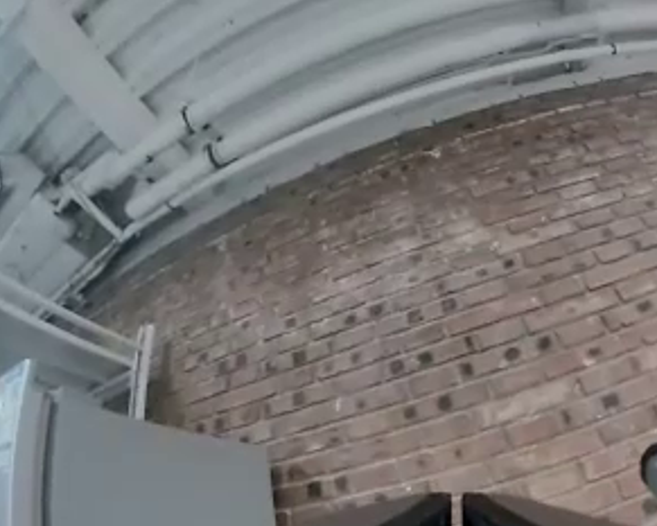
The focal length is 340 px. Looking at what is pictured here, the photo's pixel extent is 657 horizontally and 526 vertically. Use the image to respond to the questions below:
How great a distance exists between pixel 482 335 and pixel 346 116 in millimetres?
902

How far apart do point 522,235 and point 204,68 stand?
1.49m

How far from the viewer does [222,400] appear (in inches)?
40.41

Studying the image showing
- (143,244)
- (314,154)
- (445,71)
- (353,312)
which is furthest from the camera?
(143,244)

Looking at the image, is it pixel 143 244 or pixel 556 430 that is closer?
pixel 556 430

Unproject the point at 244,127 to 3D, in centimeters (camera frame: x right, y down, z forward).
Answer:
(-32.4, -50.2, 131.7)

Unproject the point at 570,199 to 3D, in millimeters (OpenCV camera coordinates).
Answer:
(666, -209, 805)

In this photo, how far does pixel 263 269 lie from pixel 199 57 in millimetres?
988

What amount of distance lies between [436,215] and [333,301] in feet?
1.33

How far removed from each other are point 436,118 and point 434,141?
151 millimetres

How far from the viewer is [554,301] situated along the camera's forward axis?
676mm

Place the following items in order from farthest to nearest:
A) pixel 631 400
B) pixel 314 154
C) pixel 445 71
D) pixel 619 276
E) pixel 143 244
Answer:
pixel 143 244 → pixel 314 154 → pixel 445 71 → pixel 619 276 → pixel 631 400

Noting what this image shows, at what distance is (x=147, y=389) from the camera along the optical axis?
1.25m

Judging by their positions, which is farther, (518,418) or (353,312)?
(353,312)

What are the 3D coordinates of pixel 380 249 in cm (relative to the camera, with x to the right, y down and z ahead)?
(15.3, -4.3, 103.3)

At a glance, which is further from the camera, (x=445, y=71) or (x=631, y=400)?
(x=445, y=71)

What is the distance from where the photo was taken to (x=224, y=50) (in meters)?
1.44

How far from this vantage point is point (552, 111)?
1042 millimetres

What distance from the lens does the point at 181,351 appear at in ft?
4.10

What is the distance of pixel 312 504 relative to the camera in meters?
0.71

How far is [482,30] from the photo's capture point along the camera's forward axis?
3.358 ft

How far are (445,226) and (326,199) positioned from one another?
0.50m

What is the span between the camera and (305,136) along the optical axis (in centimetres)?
126.7
